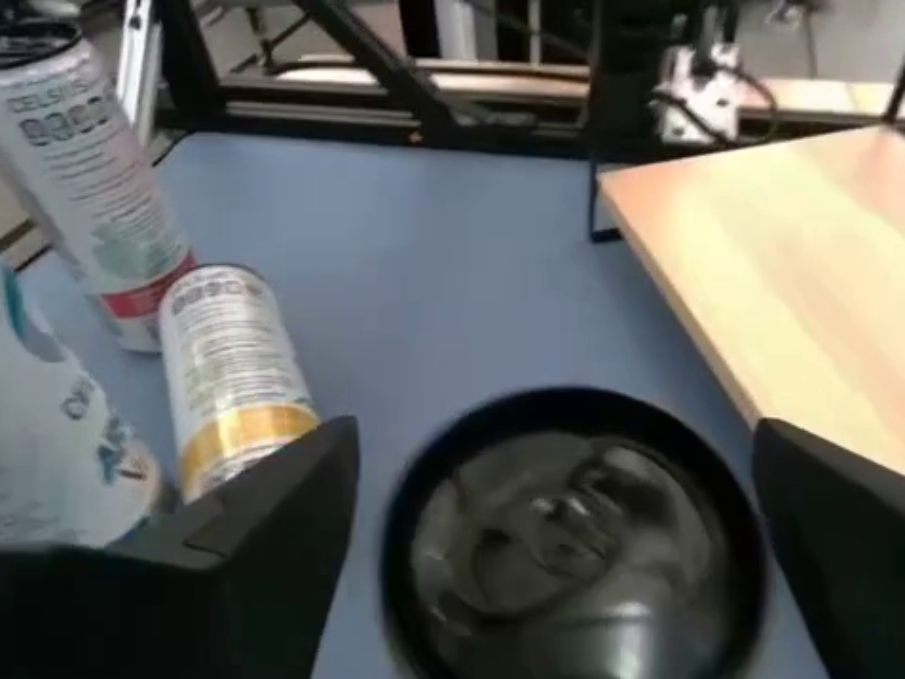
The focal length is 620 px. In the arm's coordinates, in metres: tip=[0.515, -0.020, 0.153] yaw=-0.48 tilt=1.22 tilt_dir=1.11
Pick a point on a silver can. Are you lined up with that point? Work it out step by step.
Silver can: pixel (25, 465)
Spot straight below the gripper: below the picture
Gap right in the picture ≈ -0.146 m
Gap up in the picture ≈ 0.033 m
Picture right, in the arm's axes = (cos(yaw), sin(yaw)) = (cos(-0.48), sin(-0.48)) = (0.887, -0.462)
Picture up, in the arm's axes = (-sin(yaw), cos(yaw)) = (0.462, 0.887)
Move = gap right × picture right + gap up × picture up = -0.146 × (0.887, -0.462) + 0.033 × (0.462, 0.887) = (-0.114, 0.097) m
Target = tip + move = (0.515, -0.020) + (-0.114, 0.097) = (0.401, 0.077) m
Distance to move = √((-0.114)² + 0.097²) = 0.150 m
Lined up (within 0.02 m)? 0.150 ≥ 0.02, so no
